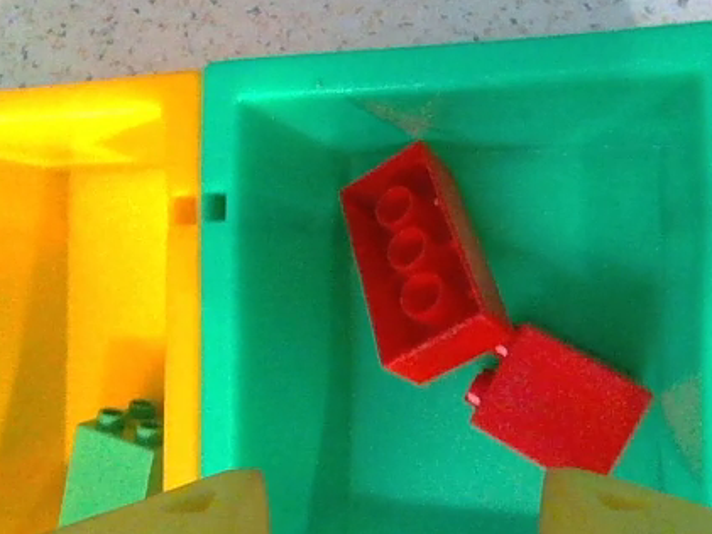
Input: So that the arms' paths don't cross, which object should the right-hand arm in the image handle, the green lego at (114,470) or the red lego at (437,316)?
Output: The red lego
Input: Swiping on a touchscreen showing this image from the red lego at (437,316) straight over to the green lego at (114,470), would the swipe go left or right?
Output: Left
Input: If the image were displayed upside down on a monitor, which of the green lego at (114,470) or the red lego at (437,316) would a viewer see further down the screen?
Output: The red lego
